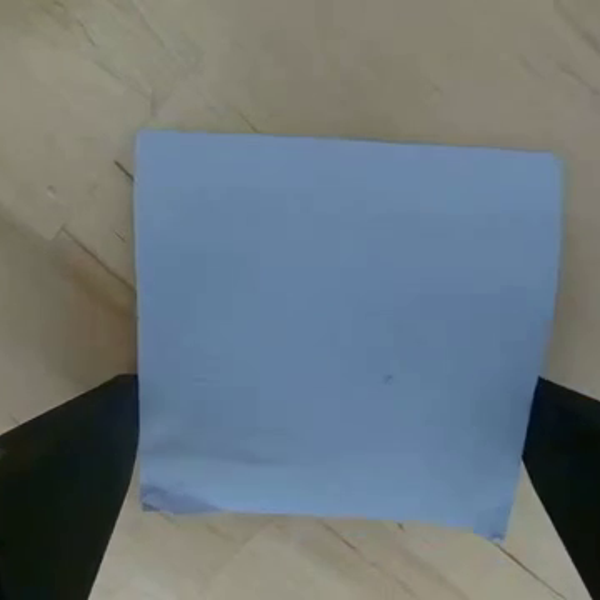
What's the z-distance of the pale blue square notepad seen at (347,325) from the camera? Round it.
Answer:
10 cm
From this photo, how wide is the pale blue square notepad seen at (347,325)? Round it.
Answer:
7 cm
